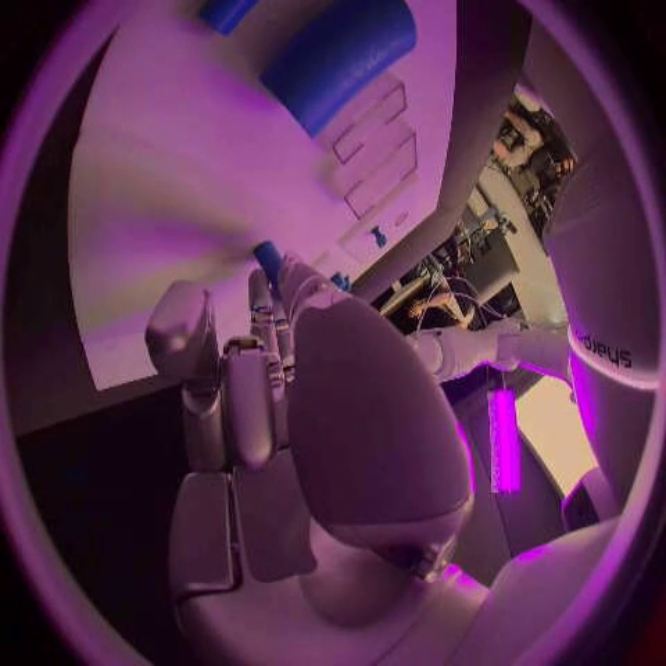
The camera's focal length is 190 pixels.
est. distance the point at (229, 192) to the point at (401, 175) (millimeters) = 137
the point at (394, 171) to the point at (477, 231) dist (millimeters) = 1653
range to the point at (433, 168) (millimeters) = 175
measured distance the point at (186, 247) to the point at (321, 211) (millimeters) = 107
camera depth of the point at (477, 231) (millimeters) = 1157
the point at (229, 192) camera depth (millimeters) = 86
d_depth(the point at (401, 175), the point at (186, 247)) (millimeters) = 42
